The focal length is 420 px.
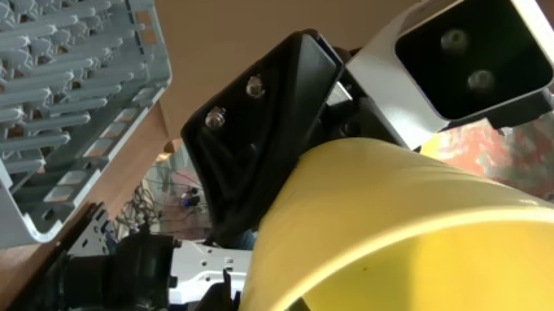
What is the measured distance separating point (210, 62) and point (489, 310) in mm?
862

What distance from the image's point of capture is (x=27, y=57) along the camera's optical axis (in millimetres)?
472

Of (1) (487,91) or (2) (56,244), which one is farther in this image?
(2) (56,244)

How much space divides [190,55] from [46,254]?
0.54 m

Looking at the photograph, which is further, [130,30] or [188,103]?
[188,103]

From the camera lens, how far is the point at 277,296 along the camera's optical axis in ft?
0.22

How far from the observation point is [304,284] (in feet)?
0.21

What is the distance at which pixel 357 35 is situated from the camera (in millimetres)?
883

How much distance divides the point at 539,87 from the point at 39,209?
1.372 ft

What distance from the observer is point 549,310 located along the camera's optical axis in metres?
0.11

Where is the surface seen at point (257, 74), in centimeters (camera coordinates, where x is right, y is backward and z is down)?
(-0.8, -16.0, -3.1)

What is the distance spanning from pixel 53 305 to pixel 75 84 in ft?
0.97

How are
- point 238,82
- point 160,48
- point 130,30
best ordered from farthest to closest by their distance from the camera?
point 160,48, point 130,30, point 238,82

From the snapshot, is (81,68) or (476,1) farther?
(81,68)

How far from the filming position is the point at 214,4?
865 millimetres

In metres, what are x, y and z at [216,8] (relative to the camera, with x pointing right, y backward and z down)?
(-0.128, -0.868, -0.306)

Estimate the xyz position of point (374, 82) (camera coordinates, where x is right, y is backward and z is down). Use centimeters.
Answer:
(3.8, -16.9, -2.9)

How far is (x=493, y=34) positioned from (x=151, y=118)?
0.84m

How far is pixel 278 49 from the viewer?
153mm

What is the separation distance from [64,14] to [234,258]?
14.52 inches

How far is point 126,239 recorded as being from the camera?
1.601 feet

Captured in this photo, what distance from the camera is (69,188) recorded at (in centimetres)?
44.0

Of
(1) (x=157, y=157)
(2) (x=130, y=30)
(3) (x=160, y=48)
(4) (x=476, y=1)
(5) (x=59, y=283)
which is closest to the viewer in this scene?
(4) (x=476, y=1)
